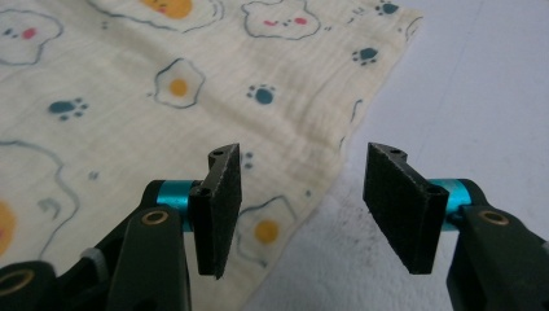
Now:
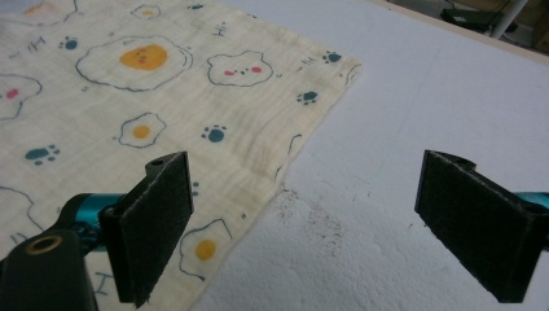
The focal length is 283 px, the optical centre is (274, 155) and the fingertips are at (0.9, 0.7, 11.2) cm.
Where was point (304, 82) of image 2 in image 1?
[359, 37]
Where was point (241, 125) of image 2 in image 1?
[292, 85]
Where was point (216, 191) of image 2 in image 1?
[273, 164]
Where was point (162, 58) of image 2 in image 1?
[187, 7]
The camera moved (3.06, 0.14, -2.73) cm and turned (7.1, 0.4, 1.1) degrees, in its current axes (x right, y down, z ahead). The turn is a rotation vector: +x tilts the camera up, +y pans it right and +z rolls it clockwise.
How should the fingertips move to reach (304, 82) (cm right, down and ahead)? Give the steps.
In image 1: (359, 37)
Lens distortion: small
Corrected for the turn = (359, 37) rotated by (-7.1, -0.4, -1.1) degrees = (351, 75)
Disparity in x = 351 − 304 = 47 px
Pixels from centre = 351 − 274 = 77 px
Depth = (focal length × move right − pixels from centre × move ahead) ÷ disparity = (283 × 3.06 − 77 × (-2.73)) ÷ 47 = (865.98 − (-210.21)) ÷ 47 = 1076.19 ÷ 47 = 22.9 cm
Right of the camera = (x − centre x) × depth ÷ focal length = (304 − 274) × 22.9 ÷ 283 = 2.4 cm
Down from the camera = (y − centre y) × depth ÷ focal length = (82 − 155) × 22.9 ÷ 283 = -5.9 cm
Offset = (right, down, depth) − fingertips = (2.4, -5.9, 22.9) − (0.9, 0.7, 11.2) = (1.5, -6.6, 11.7) cm
Between the fingers? no
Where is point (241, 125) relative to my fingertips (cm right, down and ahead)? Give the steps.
In image 1: (292, 85)
Lens distortion: small
Corrected for the turn = (292, 85) rotated by (-7.1, -0.4, -1.1) degrees = (289, 121)
Disparity in x = 289 − 241 = 48 px
Pixels from centre = 289 − 274 = 15 px
Depth = (focal length × move right − pixels from centre × move ahead) ÷ disparity = (283 × 3.06 − 15 × (-2.73)) ÷ 48 = (865.98 − (-40.95)) ÷ 48 = 906.93 ÷ 48 = 18.9 cm
Right of the camera = (x − centre x) × depth ÷ focal length = (241 − 274) × 18.9 ÷ 283 = -2.2 cm
Down from the camera = (y − centre y) × depth ÷ focal length = (125 − 155) × 18.9 ÷ 283 = -2.0 cm
Offset = (right, down, depth) − fingertips = (-2.2, -2.0, 18.9) − (0.9, 0.7, 11.2) = (-3.1, -2.7, 7.7) cm
Between the fingers? no
